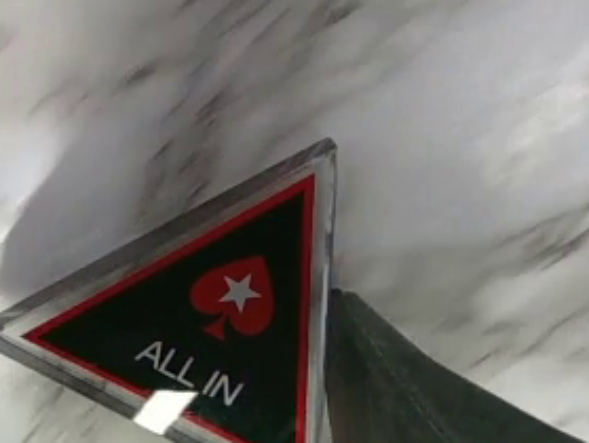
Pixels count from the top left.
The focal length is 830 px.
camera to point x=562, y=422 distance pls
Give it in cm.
16.7 cm.

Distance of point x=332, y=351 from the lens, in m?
0.128 m.

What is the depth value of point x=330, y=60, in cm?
14.3 cm.

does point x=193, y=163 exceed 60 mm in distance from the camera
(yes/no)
Yes.

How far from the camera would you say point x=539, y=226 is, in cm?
15.4 cm.

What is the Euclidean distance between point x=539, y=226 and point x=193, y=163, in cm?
6.3 cm.

